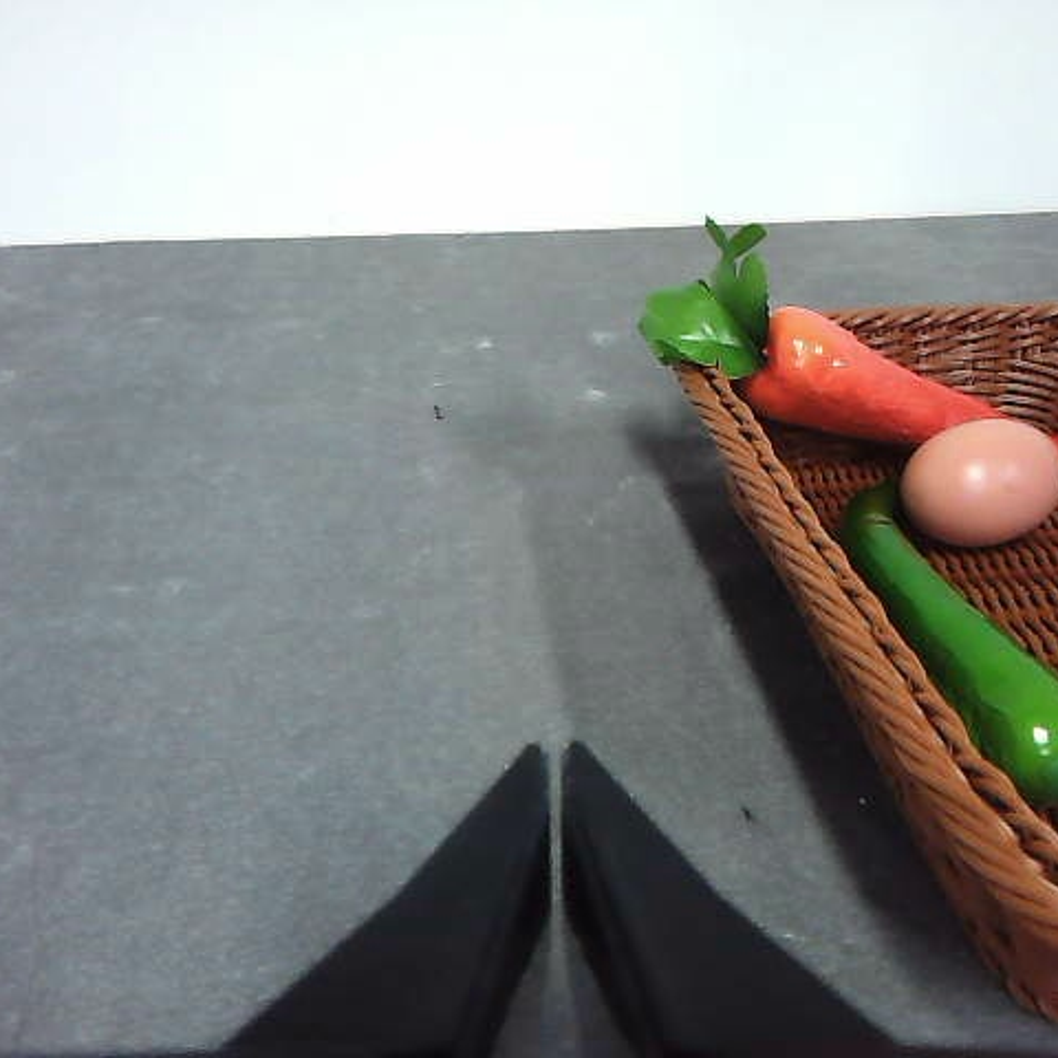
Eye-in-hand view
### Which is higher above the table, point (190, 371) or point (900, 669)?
point (900, 669)

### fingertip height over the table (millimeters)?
~126 millimetres

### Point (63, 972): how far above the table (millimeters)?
~0 millimetres

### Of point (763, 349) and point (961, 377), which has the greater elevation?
point (763, 349)

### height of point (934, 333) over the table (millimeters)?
~58 millimetres

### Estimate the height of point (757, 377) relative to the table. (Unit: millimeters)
~62 millimetres

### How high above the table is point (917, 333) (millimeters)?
~58 millimetres

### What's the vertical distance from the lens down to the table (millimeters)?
~218 millimetres

